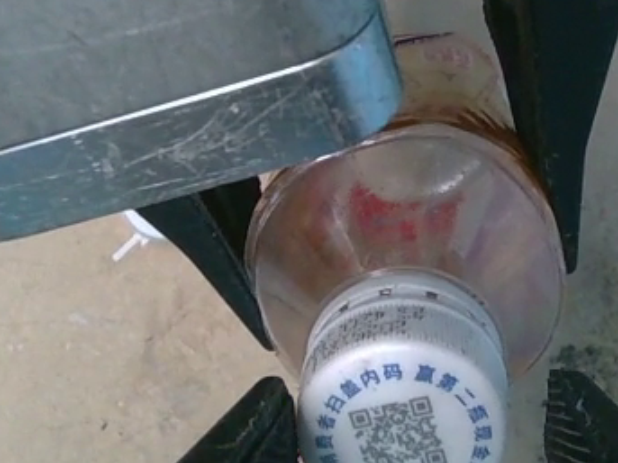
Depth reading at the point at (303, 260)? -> Approximately 13.4 cm
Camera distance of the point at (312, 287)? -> Approximately 13.4 cm
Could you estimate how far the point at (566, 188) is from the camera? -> Approximately 13.0 cm
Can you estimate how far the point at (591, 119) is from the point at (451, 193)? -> Approximately 2.8 cm
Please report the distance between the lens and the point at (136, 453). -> Approximately 33.5 cm
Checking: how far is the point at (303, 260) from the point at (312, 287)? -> Approximately 0.5 cm
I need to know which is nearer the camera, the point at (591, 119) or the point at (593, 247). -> The point at (591, 119)
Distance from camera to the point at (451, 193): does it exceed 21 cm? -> No
